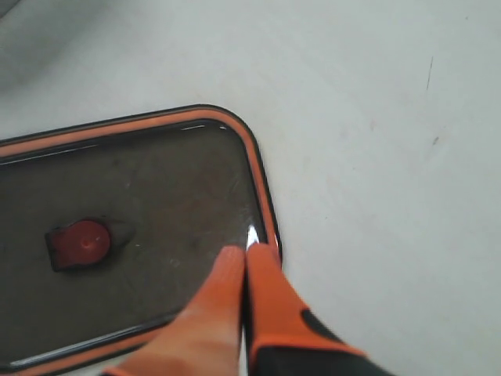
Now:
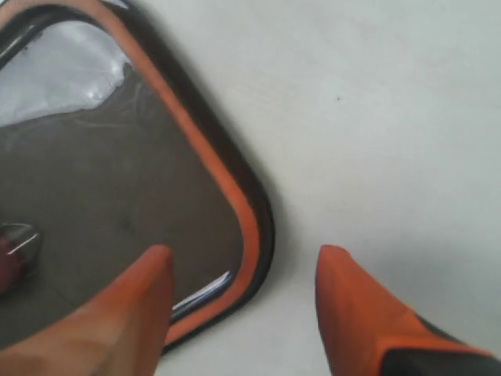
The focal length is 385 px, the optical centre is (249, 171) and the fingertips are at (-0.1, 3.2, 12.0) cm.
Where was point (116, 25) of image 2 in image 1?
[250, 145]
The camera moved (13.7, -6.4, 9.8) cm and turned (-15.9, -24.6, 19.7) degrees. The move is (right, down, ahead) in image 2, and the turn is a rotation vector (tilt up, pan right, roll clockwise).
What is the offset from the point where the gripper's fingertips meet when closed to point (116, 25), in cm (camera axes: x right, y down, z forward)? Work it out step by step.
In image 1: (250, 145)
Lens distortion: small
With the camera's turn undone = (250, 145) rotated by (15.9, 24.6, -19.7) degrees = (398, -5)
Disparity in x = 398 - 116 = 282 px
Pixels from centre = 398 - 249 = 149 px
Depth = (focal length * move right - pixels from centre * move ahead) / disparity = (385 * 13.7 - 149 * 9.8) / 282 = (5274.5 - 1460.2) / 282 = 3814.3 / 282 = 13.5 cm
Right of the camera = (x - centre x) * depth / focal length = (116 - 249) * 13.5 / 385 = -4.7 cm
Down from the camera = (y - centre y) * depth / focal length = (25 - 171) * 13.5 / 385 = -5.1 cm
Offset = (right, down, depth) - fingertips = (-4.7, -5.1, 13.5) - (-0.1, 3.2, 12.0) = (-4.6, -8.3, 1.5) cm
Between the fingers? no
